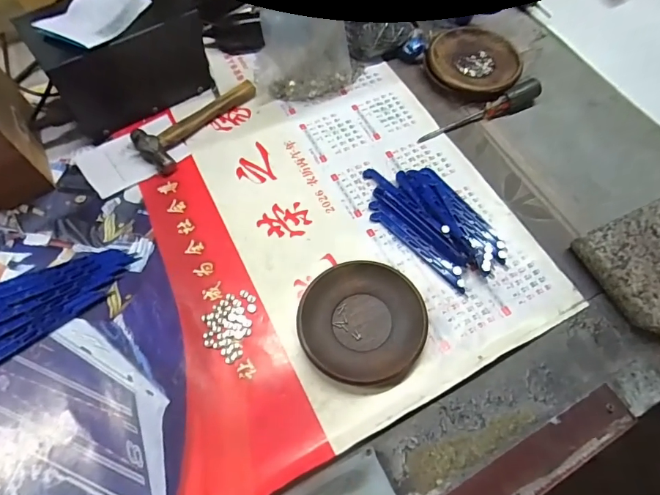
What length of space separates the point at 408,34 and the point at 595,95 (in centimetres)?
26.2

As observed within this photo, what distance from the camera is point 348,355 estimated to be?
0.375 metres

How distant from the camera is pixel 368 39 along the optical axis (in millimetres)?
546

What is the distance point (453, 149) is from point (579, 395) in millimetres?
286

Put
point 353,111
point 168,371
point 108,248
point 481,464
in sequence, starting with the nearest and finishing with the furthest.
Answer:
point 481,464 → point 168,371 → point 108,248 → point 353,111

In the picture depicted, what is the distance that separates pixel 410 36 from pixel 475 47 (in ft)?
0.287

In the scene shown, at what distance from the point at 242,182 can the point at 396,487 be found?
0.334 m

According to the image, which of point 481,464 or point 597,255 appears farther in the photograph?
point 597,255

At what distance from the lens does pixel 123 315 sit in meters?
0.405

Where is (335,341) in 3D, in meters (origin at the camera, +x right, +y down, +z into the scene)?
(0.005, 0.085, 0.383)

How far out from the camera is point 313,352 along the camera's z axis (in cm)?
37.4

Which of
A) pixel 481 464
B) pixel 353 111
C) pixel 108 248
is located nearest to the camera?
pixel 481 464

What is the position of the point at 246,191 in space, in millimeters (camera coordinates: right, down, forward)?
(-91, -62, 472)

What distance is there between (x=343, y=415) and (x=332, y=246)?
0.540 ft

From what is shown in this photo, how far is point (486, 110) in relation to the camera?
1.702 feet

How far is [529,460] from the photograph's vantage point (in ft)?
1.119

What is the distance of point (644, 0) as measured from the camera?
0.644 metres

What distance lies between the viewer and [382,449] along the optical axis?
0.347 metres

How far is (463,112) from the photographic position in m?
0.528

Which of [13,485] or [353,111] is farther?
[353,111]

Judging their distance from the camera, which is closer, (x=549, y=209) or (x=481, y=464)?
(x=481, y=464)

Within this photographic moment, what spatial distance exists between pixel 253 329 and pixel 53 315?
18.6 centimetres

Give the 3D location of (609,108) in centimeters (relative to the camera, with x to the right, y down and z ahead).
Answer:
(36.8, -18.4, 54.5)
